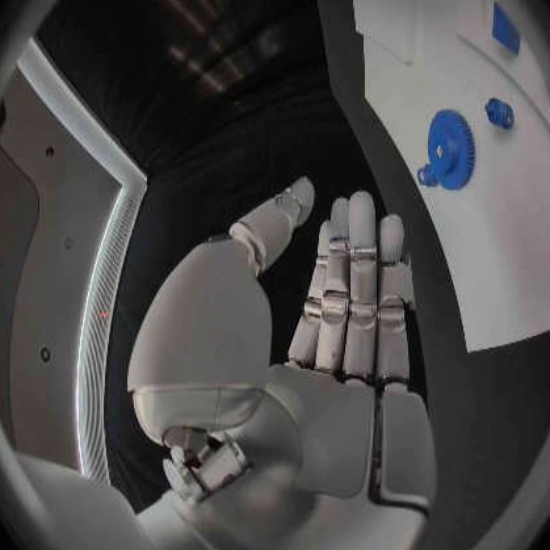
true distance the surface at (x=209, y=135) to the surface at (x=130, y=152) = 76.4 centimeters
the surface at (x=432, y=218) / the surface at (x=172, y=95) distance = 150.9 centimeters
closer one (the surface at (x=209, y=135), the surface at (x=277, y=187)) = the surface at (x=277, y=187)
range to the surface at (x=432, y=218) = 15.8 centimeters
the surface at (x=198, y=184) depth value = 99.9 centimeters
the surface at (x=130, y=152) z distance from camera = 108.3 centimeters
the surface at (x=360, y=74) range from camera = 23.8 centimeters
